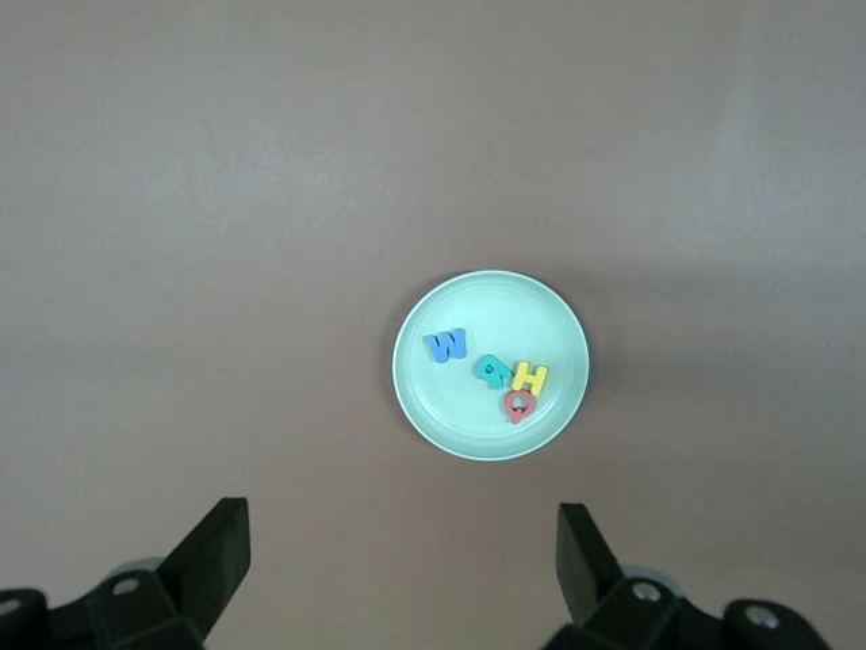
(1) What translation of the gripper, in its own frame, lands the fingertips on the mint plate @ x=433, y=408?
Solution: right: 0.006 m, then down: 0.055 m, then forward: 0.395 m
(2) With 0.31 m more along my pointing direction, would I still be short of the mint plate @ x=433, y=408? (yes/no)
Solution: yes
